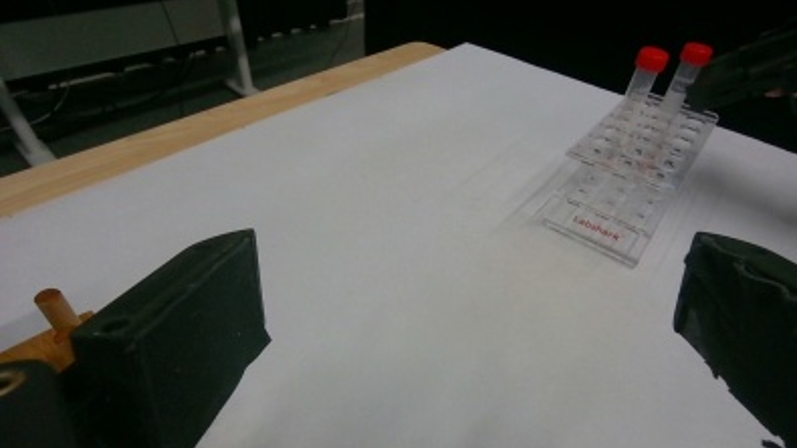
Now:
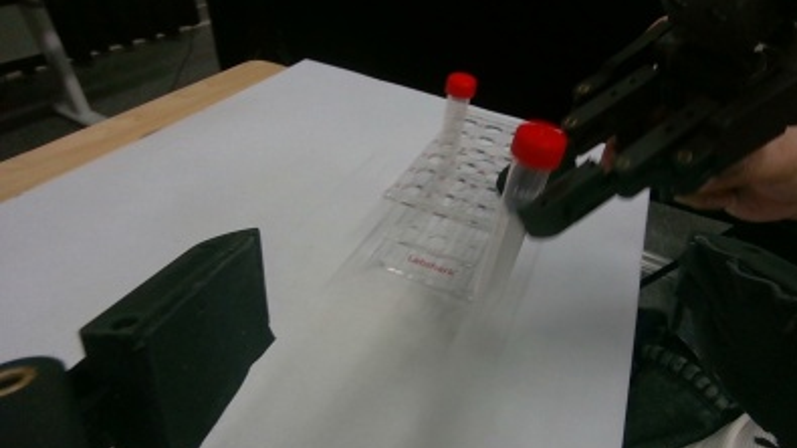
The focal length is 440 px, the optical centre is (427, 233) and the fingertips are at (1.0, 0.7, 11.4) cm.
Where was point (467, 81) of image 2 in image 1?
[658, 54]
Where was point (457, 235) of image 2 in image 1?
[630, 197]
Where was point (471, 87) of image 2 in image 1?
[662, 61]
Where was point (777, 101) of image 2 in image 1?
out of view
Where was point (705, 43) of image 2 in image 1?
out of view
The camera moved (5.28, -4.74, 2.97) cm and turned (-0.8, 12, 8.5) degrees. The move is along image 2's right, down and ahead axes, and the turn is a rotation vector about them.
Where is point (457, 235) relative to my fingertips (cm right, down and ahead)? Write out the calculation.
Same point in image 1: (630, 197)
Lens distortion: small
Without the rotation = (630, 197) rotated by (0.8, -12, -8.5) degrees = (520, 172)
Parallax in x = 520 − 457 = 63 px
Pixels from centre = 520 − 427 = 93 px
Depth = (focal length × move right − pixels from centre × move ahead) ÷ parallax = (440 × 5.28 − 93 × 2.97) ÷ 63 = (2323.2 − 276.21) ÷ 63 = 2046.99 ÷ 63 = 32.5 cm
Right of the camera = (x − centre x) × depth ÷ focal length = (457 − 427) × 32.5 ÷ 440 = 2.2 cm
Down from the camera = (y − centre y) × depth ÷ focal length = (235 − 233) × 32.5 ÷ 440 = 0.1 cm
Offset = (right, down, depth) − fingertips = (2.2, 0.1, 32.5) − (1.0, 0.7, 11.4) = (1.2, -0.6, 21.1) cm
Is that point where the fingertips would close? no
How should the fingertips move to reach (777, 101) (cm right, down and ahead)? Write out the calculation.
Same point in image 1: out of view, so can't triangulate
Depth ≈ 16.7 cm
Right of the camera = (x − centre x) × depth ÷ focal length = (777 − 427) × 16.7 ÷ 440 = 13.3 cm
Down from the camera = (y − centre y) × depth ÷ focal length = (101 − 233) × 16.7 ÷ 440 = -5.0 cm
Offset = (right, down, depth) − fingertips = (13.3, -5.0, 16.7) − (1.0, 0.7, 11.4) = (12.3, -5.7, 5.3) cm
Is that point where the fingertips would close? no
